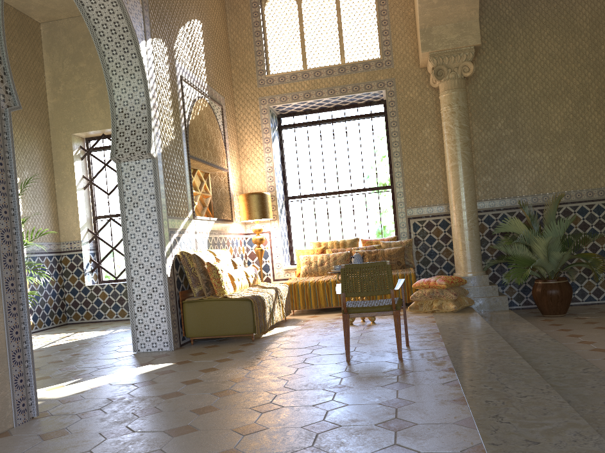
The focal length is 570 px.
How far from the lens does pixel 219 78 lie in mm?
13096

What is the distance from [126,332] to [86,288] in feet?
10.9

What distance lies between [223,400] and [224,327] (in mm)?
3602

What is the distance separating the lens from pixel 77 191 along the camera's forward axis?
48.8 ft

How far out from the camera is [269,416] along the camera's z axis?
4.93 metres

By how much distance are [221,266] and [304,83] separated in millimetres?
5987

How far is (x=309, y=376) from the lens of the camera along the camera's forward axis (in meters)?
6.35

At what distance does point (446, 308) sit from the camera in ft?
34.9

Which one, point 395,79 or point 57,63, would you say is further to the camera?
point 57,63

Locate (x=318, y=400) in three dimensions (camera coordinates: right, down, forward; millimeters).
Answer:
(152, 1651, 5330)

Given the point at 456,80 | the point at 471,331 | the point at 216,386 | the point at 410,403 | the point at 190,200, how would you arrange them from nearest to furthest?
the point at 410,403
the point at 216,386
the point at 471,331
the point at 190,200
the point at 456,80

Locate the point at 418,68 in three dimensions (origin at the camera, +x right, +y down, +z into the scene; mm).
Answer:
(2677, -3650, 13339)

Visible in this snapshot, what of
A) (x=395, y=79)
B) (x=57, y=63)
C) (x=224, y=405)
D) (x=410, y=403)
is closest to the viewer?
(x=410, y=403)

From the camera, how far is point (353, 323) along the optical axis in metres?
10.2

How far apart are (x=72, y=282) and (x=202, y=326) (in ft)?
23.1

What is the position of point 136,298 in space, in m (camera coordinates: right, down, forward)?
(-2.69, 1.16, 9.10)

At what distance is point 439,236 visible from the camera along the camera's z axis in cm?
1317

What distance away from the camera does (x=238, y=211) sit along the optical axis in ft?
44.5

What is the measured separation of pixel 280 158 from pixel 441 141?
13.3ft

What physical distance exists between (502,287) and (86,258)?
1044cm

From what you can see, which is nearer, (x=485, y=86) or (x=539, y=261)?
(x=539, y=261)

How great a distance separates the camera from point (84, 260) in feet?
48.5

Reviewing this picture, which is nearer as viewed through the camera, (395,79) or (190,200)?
(190,200)
